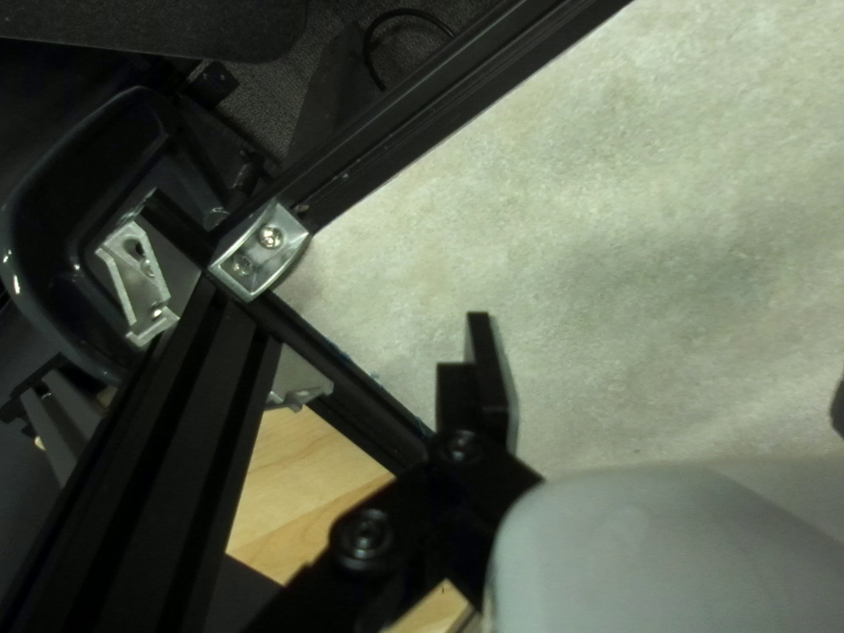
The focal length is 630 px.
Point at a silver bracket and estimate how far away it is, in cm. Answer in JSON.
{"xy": [260, 249], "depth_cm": 22.6}
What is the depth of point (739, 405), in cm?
28.9
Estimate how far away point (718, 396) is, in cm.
28.5
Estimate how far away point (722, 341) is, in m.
0.265
